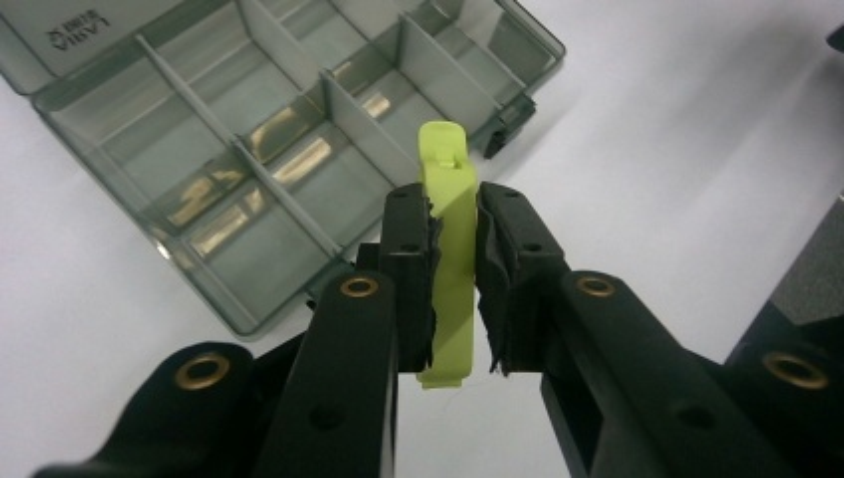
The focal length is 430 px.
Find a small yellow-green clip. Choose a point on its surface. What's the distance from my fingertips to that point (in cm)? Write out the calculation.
Where the fingertips would meet: at (441, 220), depth ≈ 10.8 cm
Small yellow-green clip: at (448, 178), depth ≈ 9.4 cm
Ahead = object depth - fingertip depth = 9.4 - 10.8 = -1.4 cm
Right of the fingertips ≈ 0.1 cm
Down from the fingertips ≈ -0.9 cm
Straight-line distance = sqrt(ahead^2 + right^2 + down^2) = sqrt((-1.4)^2 + 0.1^2 + (-0.9)^2) = 1.7 cm
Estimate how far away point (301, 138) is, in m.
0.22
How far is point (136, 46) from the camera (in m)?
0.18
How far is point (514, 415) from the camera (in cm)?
20.8
